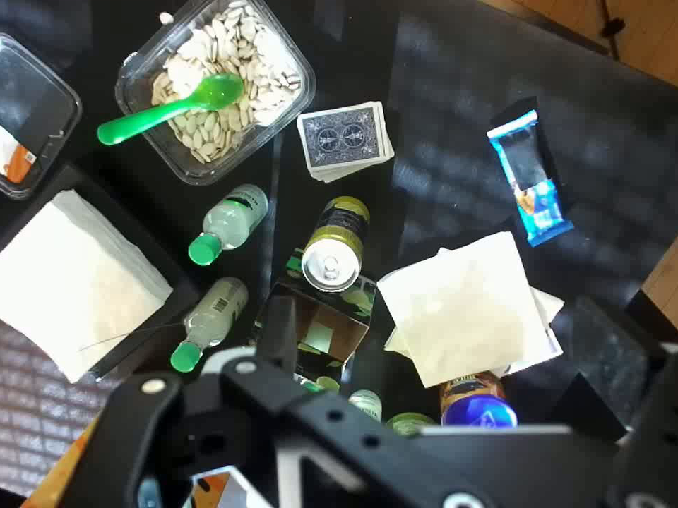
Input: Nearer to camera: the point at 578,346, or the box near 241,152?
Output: The point at 578,346, it seems.
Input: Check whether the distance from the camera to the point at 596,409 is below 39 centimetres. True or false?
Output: False.
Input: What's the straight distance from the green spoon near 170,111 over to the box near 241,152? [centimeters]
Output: Straight line: 8.0 centimetres.
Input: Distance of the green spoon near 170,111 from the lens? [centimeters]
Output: Maybe 52.6 centimetres.
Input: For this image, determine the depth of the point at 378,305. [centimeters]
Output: 67.4 centimetres or so.
